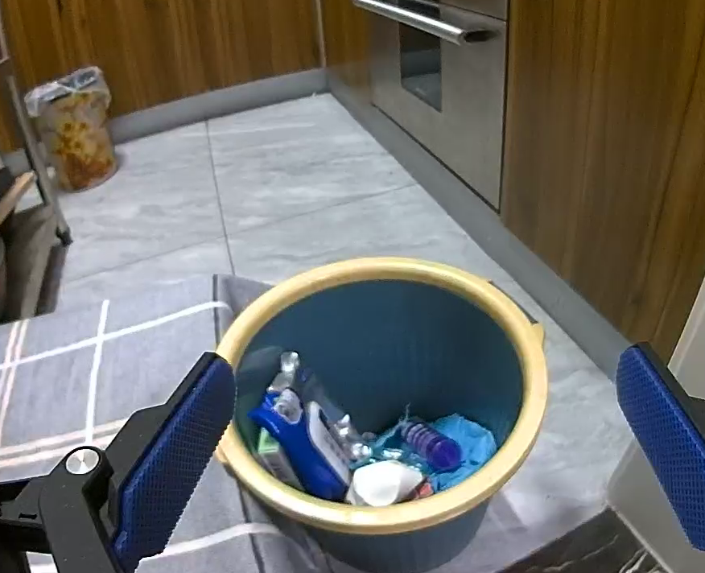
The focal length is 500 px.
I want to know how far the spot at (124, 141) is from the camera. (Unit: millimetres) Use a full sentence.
In camera coordinates, the spot at (124, 141) has a depth of 1498 mm.

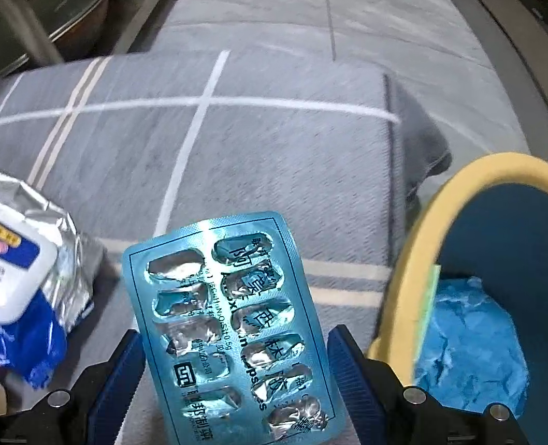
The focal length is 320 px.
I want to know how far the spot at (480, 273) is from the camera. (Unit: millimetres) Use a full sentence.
In camera coordinates, the spot at (480, 273) has a depth of 291 mm.

